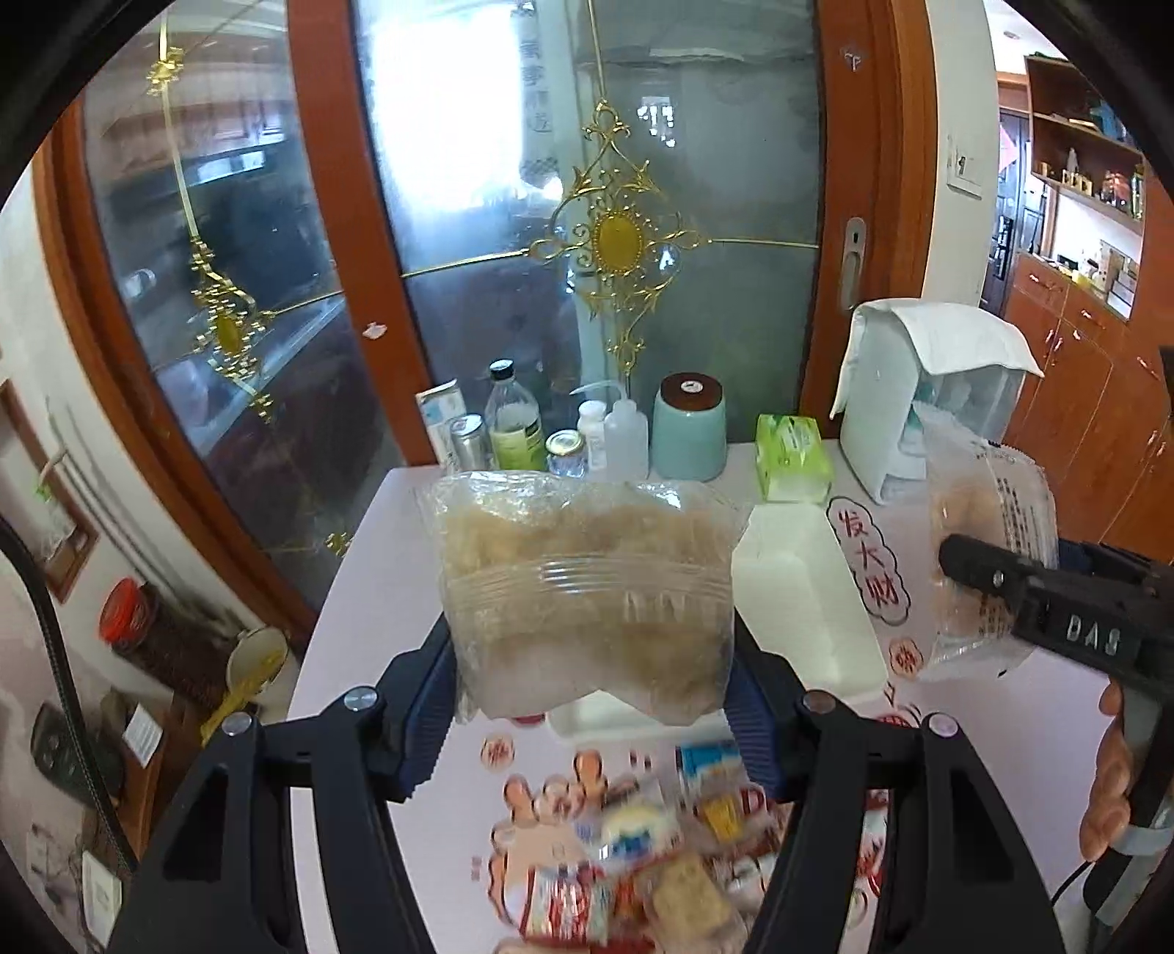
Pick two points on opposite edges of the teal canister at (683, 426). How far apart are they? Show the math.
True size ≈ 10.1 cm
Endpoints: (653, 426), (726, 426)
Size in the image = 726 − 653 = 73 px
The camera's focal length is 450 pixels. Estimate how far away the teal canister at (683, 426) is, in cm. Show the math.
Distance from the camera = focal length × true size / size in the image = 450 × 10.1 / 73 = 62.3 cm
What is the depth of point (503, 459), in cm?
62.1
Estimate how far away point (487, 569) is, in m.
0.092
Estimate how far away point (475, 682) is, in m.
0.092
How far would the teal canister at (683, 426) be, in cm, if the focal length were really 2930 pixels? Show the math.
Distance from the camera = focal length × true size / size in the image = 2930 × 10.1 / 73 = 405.4 cm
